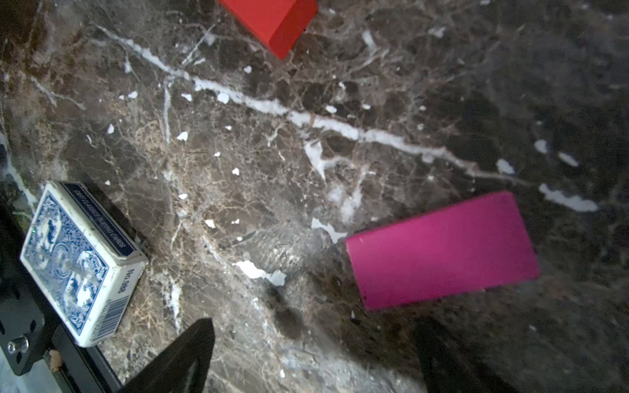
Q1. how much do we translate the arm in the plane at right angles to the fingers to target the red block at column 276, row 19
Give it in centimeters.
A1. 1.7 to the left, 11.2 up

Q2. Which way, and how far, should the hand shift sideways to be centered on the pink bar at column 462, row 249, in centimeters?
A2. 5.5 to the right

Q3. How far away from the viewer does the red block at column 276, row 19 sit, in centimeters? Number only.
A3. 10.2

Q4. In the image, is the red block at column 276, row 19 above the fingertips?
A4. yes

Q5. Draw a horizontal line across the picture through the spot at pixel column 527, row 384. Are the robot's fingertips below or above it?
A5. above

